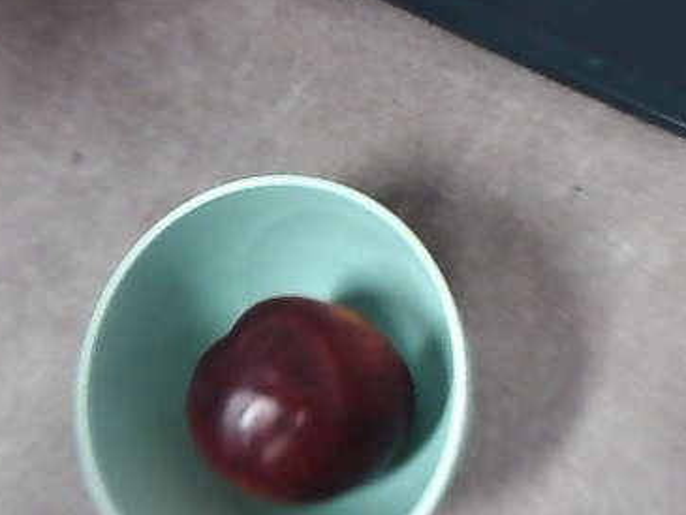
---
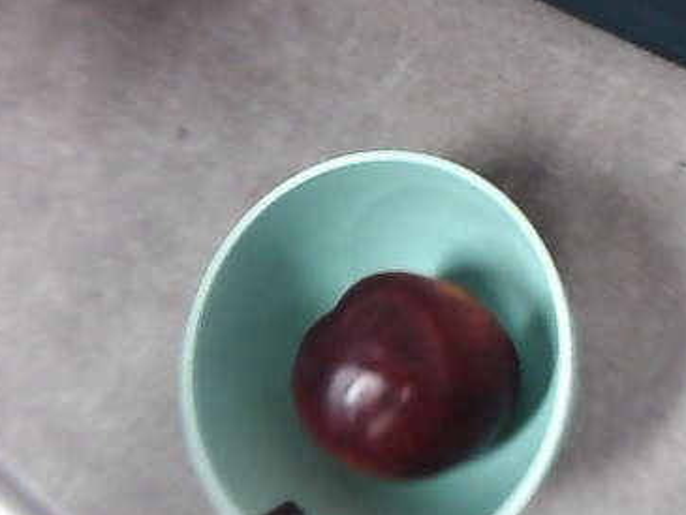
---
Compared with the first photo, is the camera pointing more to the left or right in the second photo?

left

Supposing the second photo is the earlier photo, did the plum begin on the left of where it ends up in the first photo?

no

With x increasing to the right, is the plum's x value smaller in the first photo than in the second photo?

yes

